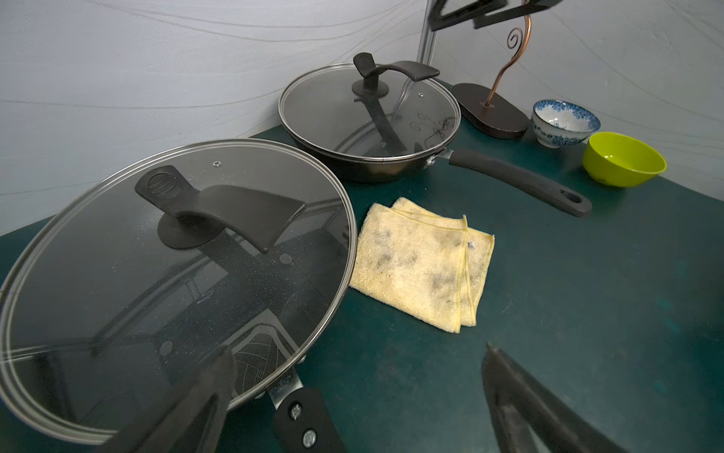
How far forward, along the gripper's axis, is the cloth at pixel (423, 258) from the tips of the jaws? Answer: About 0.217 m
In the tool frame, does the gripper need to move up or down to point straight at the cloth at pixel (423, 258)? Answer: Down
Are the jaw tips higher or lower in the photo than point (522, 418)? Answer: Higher
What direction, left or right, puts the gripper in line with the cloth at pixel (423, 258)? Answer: Right
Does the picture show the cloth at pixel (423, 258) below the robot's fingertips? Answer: No
